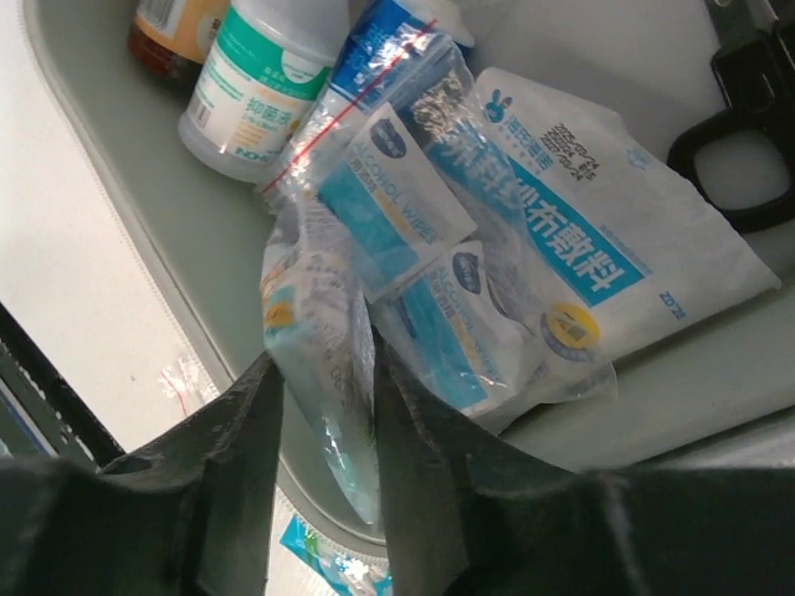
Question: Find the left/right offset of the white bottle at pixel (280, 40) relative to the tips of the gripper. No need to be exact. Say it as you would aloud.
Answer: Left fifteen millimetres

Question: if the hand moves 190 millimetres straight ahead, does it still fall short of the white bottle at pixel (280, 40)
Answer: No

